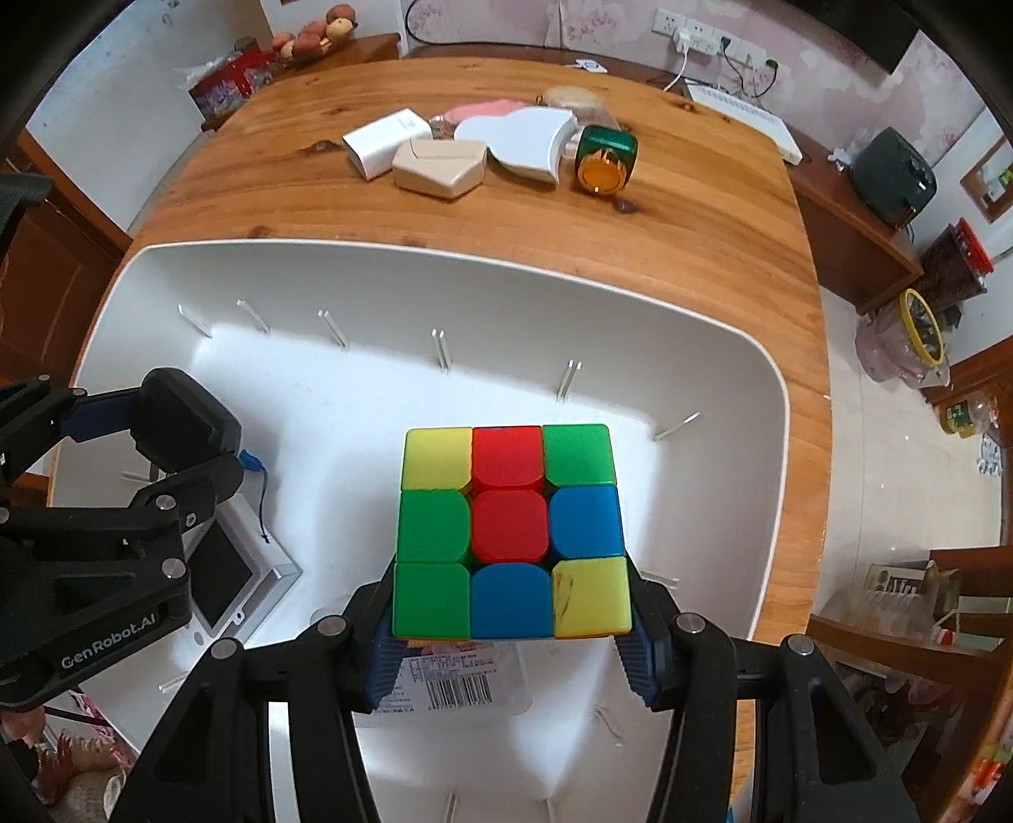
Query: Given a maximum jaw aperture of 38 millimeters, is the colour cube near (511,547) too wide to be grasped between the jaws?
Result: Yes.
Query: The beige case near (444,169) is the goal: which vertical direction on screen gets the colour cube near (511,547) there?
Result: Up.
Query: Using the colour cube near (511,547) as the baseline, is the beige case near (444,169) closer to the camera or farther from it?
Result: Farther.
